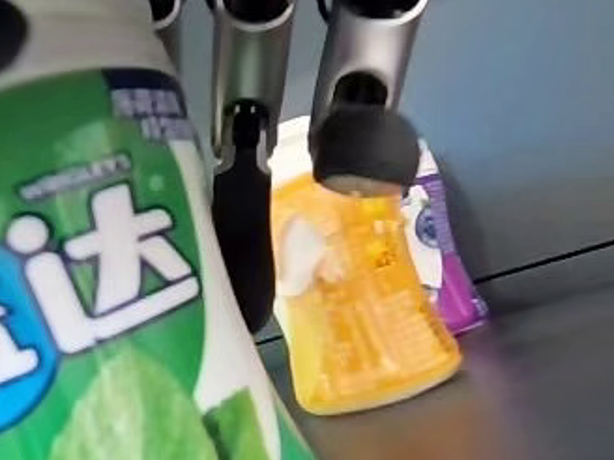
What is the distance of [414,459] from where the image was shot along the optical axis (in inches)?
4.83

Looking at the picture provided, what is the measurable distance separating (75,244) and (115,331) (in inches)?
0.47

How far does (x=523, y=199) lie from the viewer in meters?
0.288

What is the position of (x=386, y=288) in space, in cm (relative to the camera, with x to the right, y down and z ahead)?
(2.3, 1.7, 18.1)

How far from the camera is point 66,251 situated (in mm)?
67

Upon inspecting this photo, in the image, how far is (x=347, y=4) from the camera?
0.364ft

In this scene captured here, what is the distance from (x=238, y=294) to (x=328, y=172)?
0.100ft

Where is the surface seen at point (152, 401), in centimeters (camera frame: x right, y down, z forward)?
(-1.9, 2.1, 7.0)

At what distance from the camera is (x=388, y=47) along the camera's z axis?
0.371ft

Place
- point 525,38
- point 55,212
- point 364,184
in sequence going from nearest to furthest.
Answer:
point 55,212 → point 364,184 → point 525,38

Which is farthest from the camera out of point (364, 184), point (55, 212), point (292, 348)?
point (292, 348)

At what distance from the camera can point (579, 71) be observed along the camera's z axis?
10.78 inches

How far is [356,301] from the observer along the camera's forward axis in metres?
0.179

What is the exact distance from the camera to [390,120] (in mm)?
114

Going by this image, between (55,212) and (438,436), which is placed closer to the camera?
(55,212)

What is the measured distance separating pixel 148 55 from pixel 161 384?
1.71 inches

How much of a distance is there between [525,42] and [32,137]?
0.841 feet

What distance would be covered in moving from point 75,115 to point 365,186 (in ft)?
0.199

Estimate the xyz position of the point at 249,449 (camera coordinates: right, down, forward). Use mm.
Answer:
(-7, 29, 77)

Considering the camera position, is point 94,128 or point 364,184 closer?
point 94,128

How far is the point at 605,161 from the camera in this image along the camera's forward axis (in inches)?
10.84

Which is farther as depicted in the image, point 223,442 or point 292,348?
point 292,348
